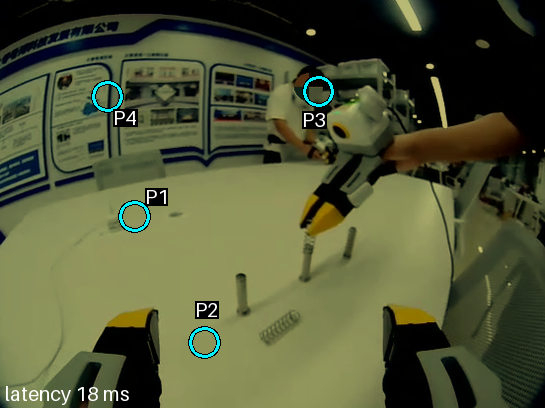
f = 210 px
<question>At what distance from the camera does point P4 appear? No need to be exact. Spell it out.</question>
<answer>one hundred thirty-four centimetres</answer>
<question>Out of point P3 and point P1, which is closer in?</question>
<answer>point P1</answer>
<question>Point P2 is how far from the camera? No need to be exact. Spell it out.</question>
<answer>eighteen centimetres</answer>
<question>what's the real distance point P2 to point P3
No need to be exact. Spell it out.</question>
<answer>one hundred sixty centimetres</answer>
